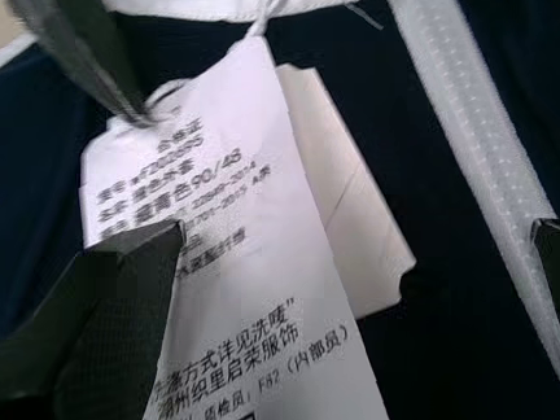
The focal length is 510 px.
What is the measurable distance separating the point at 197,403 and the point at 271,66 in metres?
0.073

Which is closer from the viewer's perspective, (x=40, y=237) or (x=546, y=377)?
(x=546, y=377)

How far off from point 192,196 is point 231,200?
0.010 metres

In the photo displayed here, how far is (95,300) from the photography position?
0.224ft

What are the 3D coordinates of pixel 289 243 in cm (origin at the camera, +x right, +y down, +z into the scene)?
(0.2, 0.6, 10.0)

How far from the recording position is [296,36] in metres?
0.128

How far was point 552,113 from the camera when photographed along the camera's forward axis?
0.096 metres

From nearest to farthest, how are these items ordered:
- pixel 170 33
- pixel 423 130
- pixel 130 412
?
1. pixel 130 412
2. pixel 423 130
3. pixel 170 33

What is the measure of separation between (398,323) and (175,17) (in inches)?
4.19

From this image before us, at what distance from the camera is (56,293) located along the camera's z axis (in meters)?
0.071

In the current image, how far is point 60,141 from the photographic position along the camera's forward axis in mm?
142

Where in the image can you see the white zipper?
[467,144]

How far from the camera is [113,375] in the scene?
71 millimetres

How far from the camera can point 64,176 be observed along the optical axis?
13.7 centimetres

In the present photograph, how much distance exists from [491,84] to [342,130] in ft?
0.108

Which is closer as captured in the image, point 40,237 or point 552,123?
point 552,123

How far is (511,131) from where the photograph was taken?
0.100m

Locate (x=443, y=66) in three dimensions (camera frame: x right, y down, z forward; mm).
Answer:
(36, -31, 109)
